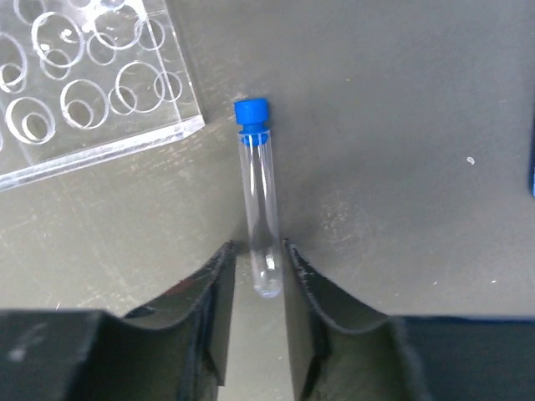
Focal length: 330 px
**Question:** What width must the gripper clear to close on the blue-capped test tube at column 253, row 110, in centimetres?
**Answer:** 1.3

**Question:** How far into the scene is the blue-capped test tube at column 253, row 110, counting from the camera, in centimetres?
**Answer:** 12.5

